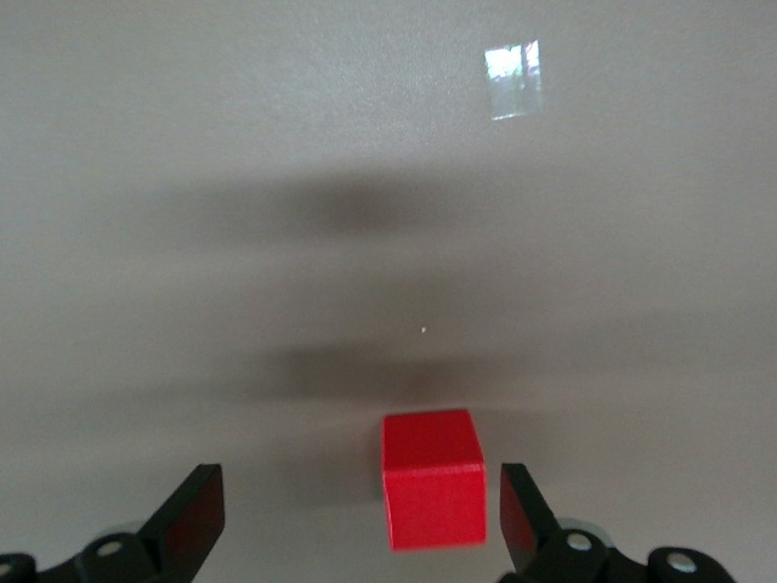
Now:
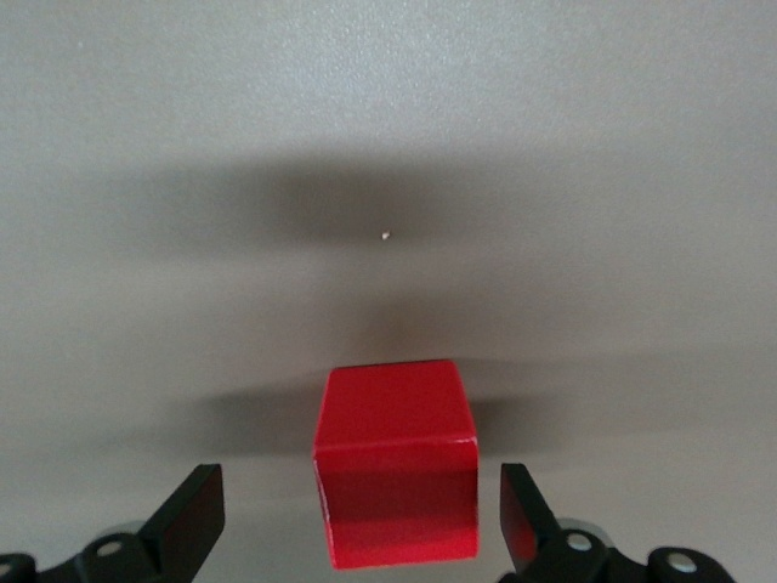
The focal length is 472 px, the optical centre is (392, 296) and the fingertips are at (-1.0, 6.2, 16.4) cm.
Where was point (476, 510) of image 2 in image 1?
[484, 513]
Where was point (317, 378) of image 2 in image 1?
[373, 421]
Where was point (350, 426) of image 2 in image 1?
[401, 457]
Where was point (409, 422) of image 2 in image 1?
[440, 455]
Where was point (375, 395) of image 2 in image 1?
[416, 435]
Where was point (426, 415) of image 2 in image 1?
[451, 451]
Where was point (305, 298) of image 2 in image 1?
[360, 360]
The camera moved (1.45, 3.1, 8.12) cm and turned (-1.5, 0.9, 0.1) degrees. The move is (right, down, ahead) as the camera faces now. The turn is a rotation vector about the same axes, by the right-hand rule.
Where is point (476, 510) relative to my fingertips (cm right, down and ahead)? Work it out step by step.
Same point in image 1: (484, 513)
Lens distortion: small, but the parallax is too slight for a reliable depth
Depth by eye ≈ 14.4 cm
Right of the camera = (x - centre x) × depth / focal length = (476 - 392) × 14.4 / 472 = 2.6 cm
Down from the camera = (y - centre y) × depth / focal length = (510 - 296) × 14.4 / 472 = 6.5 cm
Offset = (right, down, depth) - fingertips = (2.6, 6.5, 14.4) - (-1.0, 6.2, 16.4) = (3.6, 0.3, -2.0) cm
Between the fingers? maybe
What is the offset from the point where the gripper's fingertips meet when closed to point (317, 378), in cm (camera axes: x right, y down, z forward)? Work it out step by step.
Same point in image 1: (373, 421)
Lens distortion: small
With the camera's turn undone = (373, 421) rotated by (1.5, -0.9, -0.1) degrees = (366, 408)
Shift in x = 366 - 317 = 49 px
Pixels from centre = 366 - 392 = -26 px
Depth = (focal length × move right - pixels from centre × move ahead) / shift = (472 × 1.45 - (-26) × 8.12) / 49 = (684.4 - (-211.12)) / 49 = 895.52 / 49 = 18.3 cm
Right of the camera = (x - centre x) × depth / focal length = (317 - 392) × 18.3 / 472 = -2.9 cm
Down from the camera = (y - centre y) × depth / focal length = (378 - 296) × 18.3 / 472 = 3.2 cm
Offset = (right, down, depth) - fingertips = (-2.9, 3.2, 18.3) - (-1.0, 6.2, 16.4) = (-1.9, -3.0, 1.9) cm
Between the fingers? no
